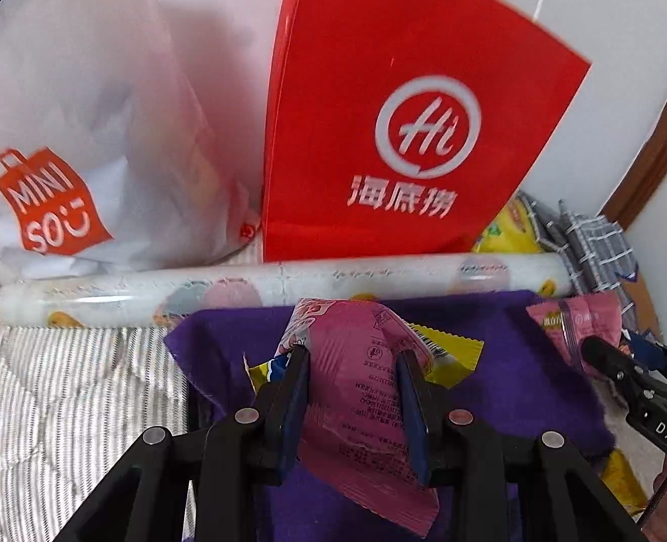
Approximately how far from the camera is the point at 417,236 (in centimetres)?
28.6

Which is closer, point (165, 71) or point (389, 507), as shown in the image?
point (389, 507)

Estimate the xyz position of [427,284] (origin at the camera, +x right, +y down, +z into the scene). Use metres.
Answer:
(0.080, 0.011, 0.256)

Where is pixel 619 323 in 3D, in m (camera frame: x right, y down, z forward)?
(0.184, 0.033, 0.136)

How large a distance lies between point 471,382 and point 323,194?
0.200m

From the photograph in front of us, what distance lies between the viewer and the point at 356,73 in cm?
16.8

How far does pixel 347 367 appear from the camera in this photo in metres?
0.106

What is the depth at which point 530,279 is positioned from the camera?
300mm

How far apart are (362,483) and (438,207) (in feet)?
0.761

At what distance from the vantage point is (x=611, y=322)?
0.457ft

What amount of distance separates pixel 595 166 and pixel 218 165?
596 millimetres

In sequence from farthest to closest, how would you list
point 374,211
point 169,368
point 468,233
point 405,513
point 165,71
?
point 468,233 → point 374,211 → point 169,368 → point 165,71 → point 405,513

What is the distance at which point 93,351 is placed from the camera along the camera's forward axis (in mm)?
191

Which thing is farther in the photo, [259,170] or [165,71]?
[259,170]

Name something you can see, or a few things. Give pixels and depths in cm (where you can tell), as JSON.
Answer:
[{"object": "yellow packet", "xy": [454, 357], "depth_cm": 12.6}, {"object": "pink snack packet", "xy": [363, 420], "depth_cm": 9.8}, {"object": "printed white roll", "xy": [146, 288], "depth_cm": 19.5}, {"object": "white Miniso bag", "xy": [70, 136]}, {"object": "red paper bag", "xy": [399, 111], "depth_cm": 19.3}, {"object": "purple cloth", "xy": [525, 364], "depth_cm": 25.6}]

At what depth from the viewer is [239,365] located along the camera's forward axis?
0.210 metres

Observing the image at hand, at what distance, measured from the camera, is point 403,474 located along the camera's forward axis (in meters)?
0.089

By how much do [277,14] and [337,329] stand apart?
26.3cm
